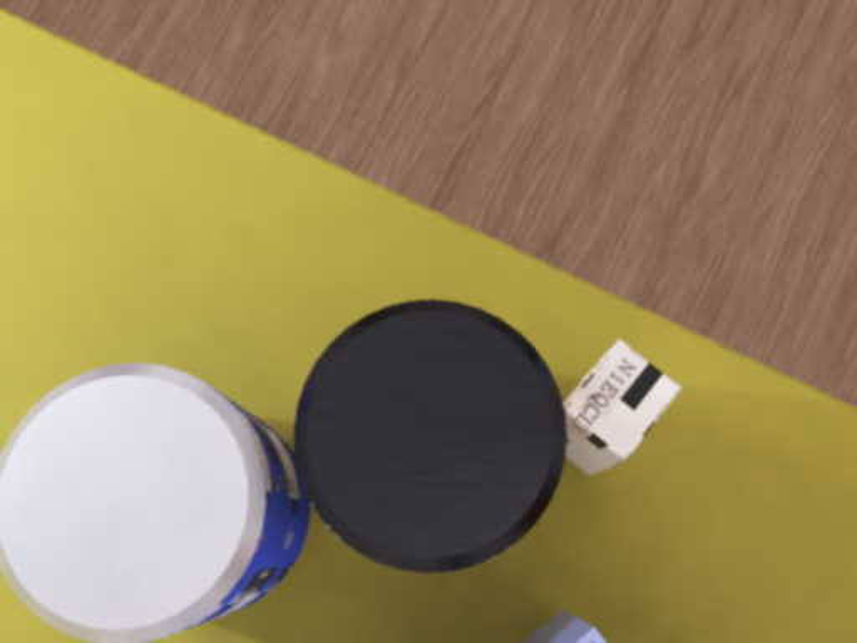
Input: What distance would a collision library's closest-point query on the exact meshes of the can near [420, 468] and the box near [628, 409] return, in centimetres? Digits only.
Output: 0.4
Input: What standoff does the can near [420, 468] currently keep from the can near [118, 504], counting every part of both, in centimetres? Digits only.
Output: 0.9
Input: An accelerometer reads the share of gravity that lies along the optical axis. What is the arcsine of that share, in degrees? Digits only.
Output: 78
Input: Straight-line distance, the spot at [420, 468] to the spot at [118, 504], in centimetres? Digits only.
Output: 8.0
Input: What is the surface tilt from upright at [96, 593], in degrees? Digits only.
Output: 90
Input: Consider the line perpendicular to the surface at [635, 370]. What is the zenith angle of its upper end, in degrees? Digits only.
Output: 0
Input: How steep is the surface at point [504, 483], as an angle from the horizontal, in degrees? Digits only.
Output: 0
